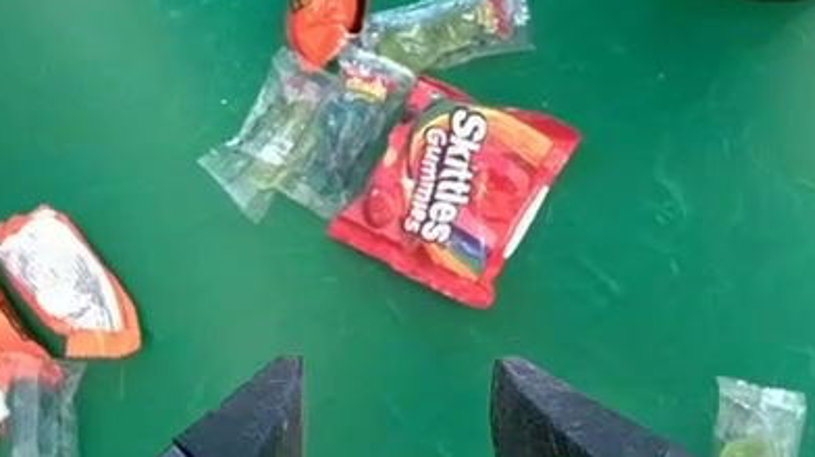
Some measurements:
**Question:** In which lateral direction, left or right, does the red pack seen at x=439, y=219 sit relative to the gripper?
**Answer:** Confirmed: right.

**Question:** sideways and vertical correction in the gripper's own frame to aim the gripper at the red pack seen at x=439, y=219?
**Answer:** It's 3 cm to the right and 2 cm down.

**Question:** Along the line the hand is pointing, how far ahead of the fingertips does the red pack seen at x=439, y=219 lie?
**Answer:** 18 cm more.

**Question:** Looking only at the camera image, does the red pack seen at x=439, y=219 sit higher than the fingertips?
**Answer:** Yes.

